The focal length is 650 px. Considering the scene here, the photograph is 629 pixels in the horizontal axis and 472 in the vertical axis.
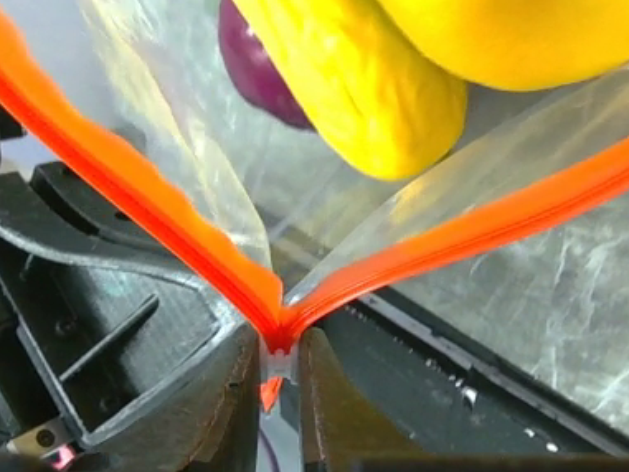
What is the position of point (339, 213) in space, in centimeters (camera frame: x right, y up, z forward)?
(1.2, 1.1, 32.5)

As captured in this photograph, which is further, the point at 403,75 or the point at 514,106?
the point at 514,106

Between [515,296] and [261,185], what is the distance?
160 millimetres

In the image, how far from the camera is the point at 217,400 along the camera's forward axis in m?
0.10

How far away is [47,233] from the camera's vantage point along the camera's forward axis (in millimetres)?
205

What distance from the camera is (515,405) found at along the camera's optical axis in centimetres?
27.7

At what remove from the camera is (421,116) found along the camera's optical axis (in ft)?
0.57

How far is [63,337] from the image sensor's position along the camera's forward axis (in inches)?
8.28

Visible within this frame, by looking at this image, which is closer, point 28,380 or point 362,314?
point 28,380

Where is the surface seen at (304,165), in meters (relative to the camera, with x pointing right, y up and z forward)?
(-0.005, 0.036, 0.336)

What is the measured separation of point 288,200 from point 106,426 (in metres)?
0.18

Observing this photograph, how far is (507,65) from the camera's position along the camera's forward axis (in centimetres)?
15.6

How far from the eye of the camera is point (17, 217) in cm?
21.0

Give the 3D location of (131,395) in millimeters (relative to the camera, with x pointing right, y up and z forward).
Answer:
(-59, -52, 207)

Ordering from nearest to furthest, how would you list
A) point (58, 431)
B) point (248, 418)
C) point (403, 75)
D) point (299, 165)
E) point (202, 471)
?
1. point (202, 471)
2. point (248, 418)
3. point (403, 75)
4. point (58, 431)
5. point (299, 165)

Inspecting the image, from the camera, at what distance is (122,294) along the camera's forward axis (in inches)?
7.69

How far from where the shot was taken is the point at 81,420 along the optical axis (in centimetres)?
20.0

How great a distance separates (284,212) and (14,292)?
169 millimetres

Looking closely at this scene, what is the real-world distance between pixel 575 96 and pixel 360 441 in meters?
0.17

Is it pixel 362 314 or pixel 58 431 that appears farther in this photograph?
pixel 362 314

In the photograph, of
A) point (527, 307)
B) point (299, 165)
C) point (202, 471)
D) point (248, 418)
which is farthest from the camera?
point (299, 165)

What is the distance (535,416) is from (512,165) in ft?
0.35

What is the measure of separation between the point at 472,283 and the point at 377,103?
13.3 cm
